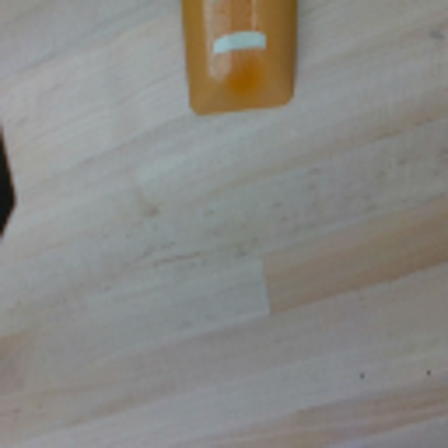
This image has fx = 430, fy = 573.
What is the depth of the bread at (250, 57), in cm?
17.9
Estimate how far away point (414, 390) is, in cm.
30.4
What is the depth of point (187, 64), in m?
0.190
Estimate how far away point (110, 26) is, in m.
0.195
